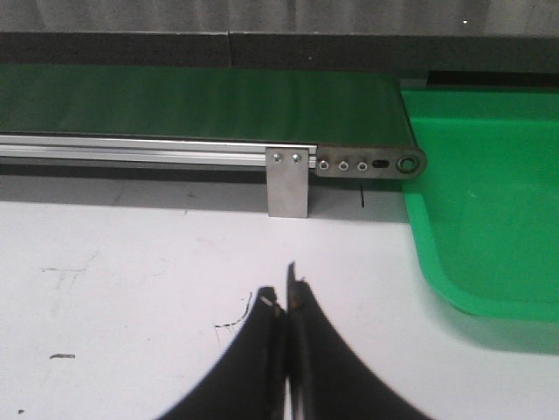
the green tray @ column 489, row 202 offset from the gripper tips along pointing direction = 25.3 cm.
side shift to align with the green tray @ column 489, row 202 = Right 17.9 cm.
